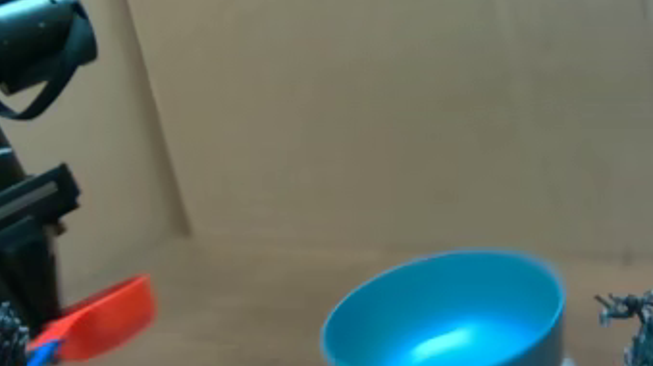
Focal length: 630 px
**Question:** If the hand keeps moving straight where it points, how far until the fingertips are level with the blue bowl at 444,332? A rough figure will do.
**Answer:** 31 centimeters

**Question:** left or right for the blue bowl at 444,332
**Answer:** Right

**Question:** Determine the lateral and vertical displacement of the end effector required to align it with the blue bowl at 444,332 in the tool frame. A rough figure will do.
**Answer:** 9 centimeters right; 29 centimeters down

